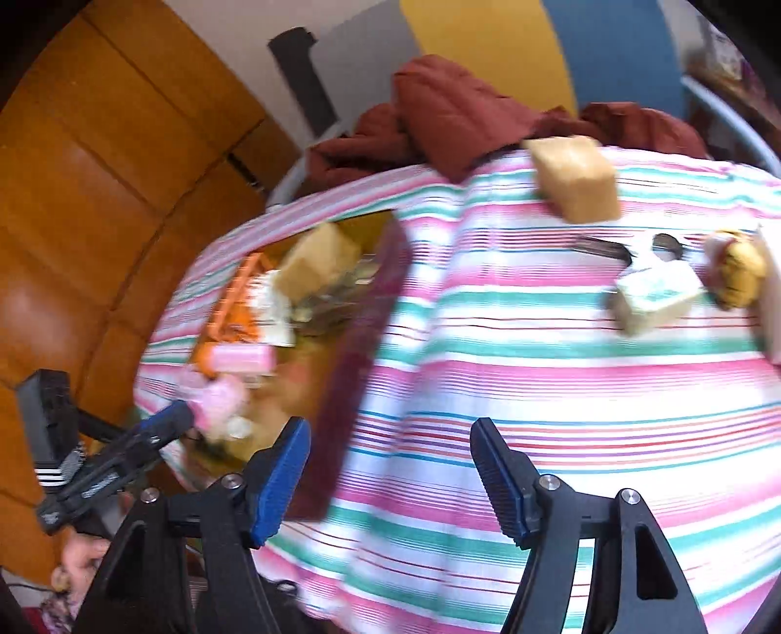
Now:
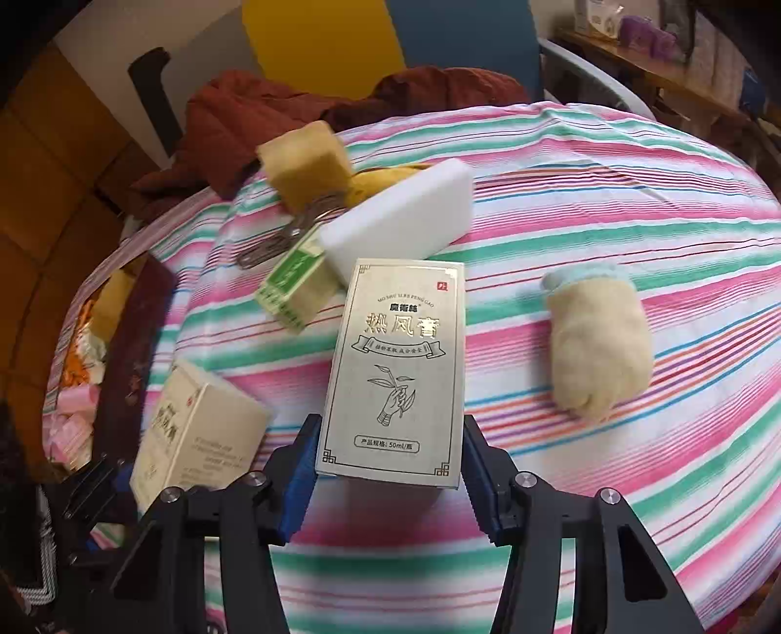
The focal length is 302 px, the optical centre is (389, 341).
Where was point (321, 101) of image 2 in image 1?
[529, 109]
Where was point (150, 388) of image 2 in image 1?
[389, 364]
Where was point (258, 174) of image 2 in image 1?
[494, 166]
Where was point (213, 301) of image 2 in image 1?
[492, 284]
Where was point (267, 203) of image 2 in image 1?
[524, 198]
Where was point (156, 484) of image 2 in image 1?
hidden
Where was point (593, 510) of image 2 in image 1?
on the gripper
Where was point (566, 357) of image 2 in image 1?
out of view
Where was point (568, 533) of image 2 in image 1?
on the gripper
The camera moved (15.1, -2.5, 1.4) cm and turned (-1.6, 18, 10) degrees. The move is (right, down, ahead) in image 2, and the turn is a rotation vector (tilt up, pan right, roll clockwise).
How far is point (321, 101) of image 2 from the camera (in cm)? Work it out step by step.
Match in image 1: (529, 109)
Lens distortion: too large to triangulate
Depth by eye ≈ 34.9 cm
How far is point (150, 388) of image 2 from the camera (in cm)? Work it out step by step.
Match in image 1: (389, 364)
Lens distortion: too large to triangulate
Depth by eye ≈ 21.7 cm
